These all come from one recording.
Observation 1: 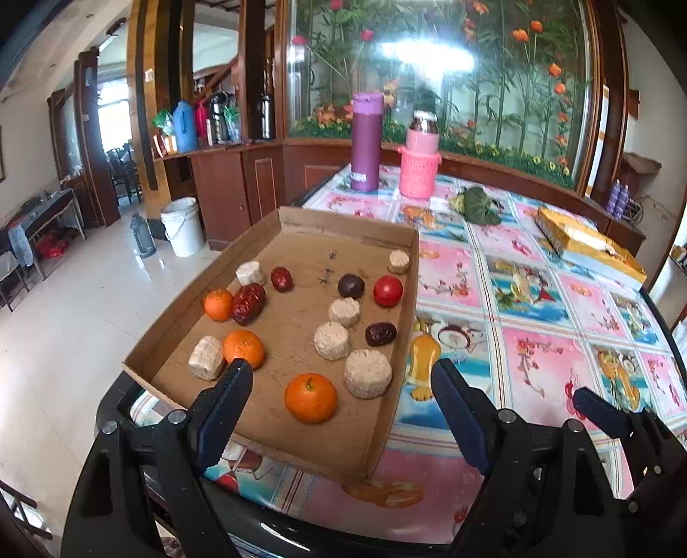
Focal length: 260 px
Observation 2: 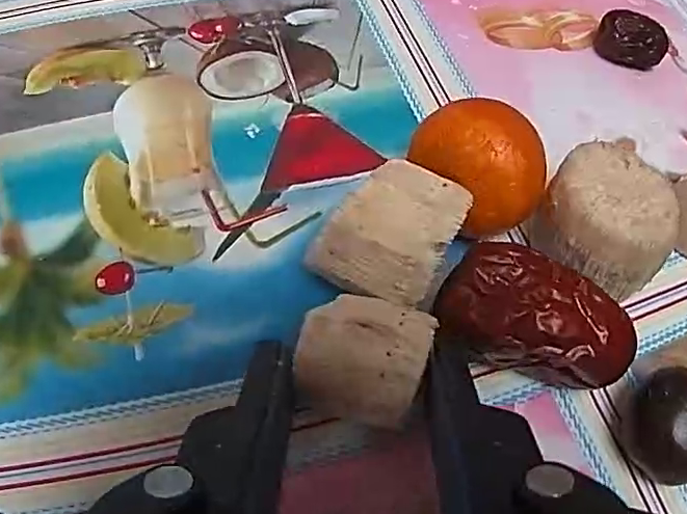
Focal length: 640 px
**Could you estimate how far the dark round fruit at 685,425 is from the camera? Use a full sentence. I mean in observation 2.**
The range from the camera to the dark round fruit at 685,425 is 0.114 m.

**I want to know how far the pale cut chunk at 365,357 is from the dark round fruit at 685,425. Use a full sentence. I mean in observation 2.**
Measured point to point, the pale cut chunk at 365,357 and the dark round fruit at 685,425 are 0.070 m apart.

